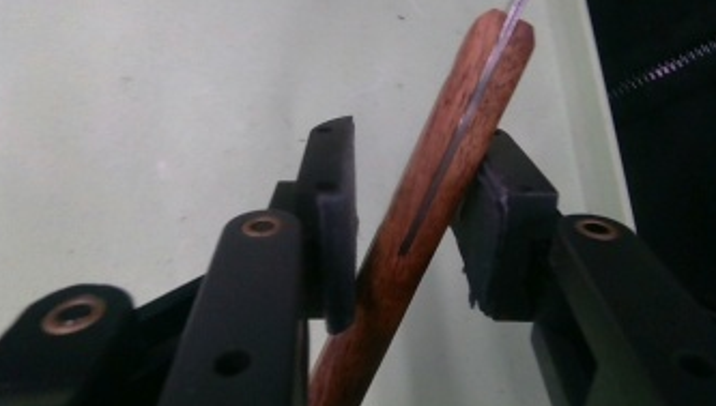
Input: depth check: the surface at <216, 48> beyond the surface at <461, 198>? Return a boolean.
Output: True
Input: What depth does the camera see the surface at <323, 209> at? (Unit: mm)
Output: 82 millimetres.
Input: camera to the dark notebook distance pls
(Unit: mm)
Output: Dark notebook not visible.
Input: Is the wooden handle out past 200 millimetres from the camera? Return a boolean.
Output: False
